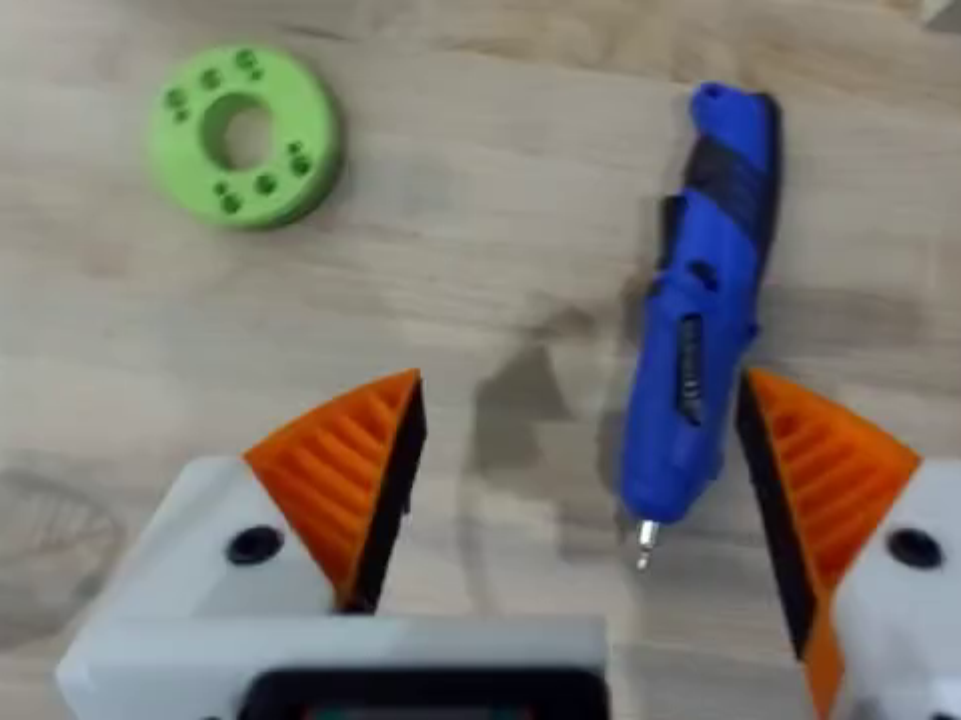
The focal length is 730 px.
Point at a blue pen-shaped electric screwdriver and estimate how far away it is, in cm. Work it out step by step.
Position in the image: (719, 219)
Edge pixels: (664, 522), (740, 93)
Size in pixels = √((740 - 664)² + (522 - 93)²) = 436 px
Physical size ≈ 19.9 cm
Distance from the camera = focal length · physical size / size in pixels = 730 · 19.9 / 436 = 33.3 cm
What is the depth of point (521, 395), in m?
0.370
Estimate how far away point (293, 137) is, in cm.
35.1
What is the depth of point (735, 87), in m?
0.367
